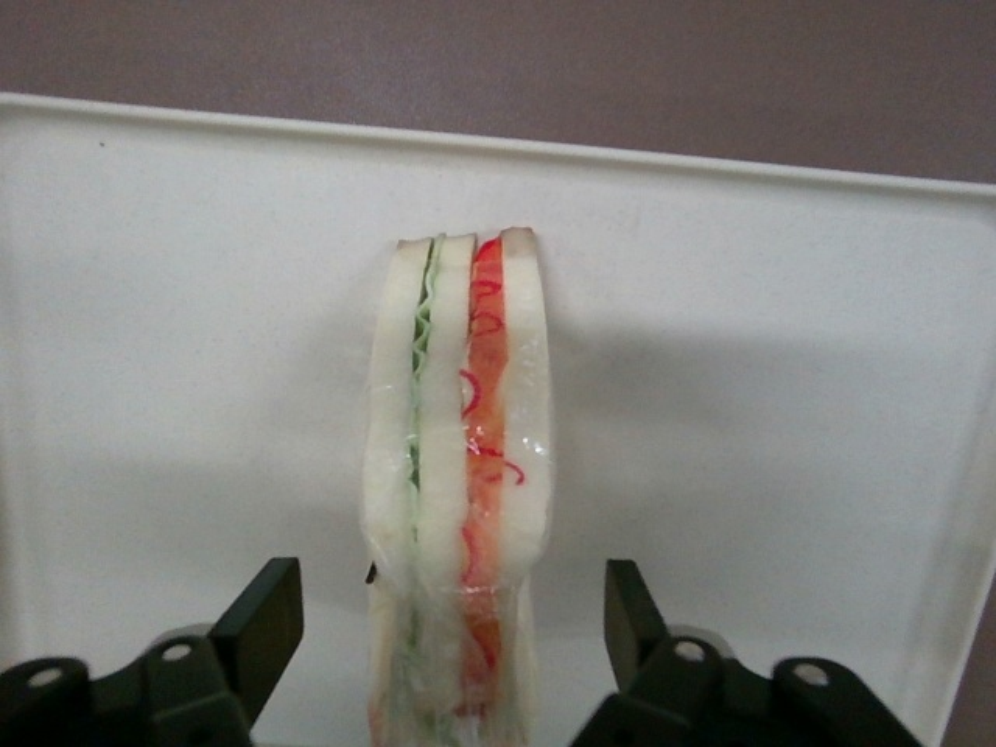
Which is closest to the pincers, the sandwich or the tray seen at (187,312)?
Answer: sandwich
